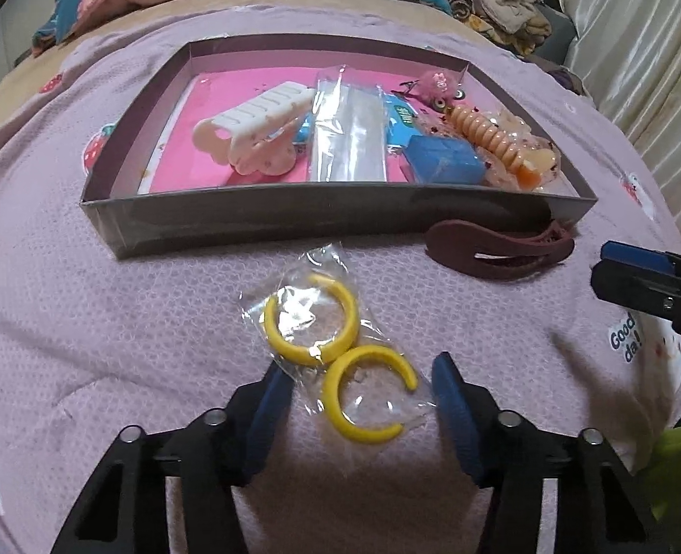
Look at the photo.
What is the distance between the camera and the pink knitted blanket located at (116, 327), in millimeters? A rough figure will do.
roughly 104mm
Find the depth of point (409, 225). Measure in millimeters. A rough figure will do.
roughly 142mm
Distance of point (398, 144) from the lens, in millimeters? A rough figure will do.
roughly 190mm
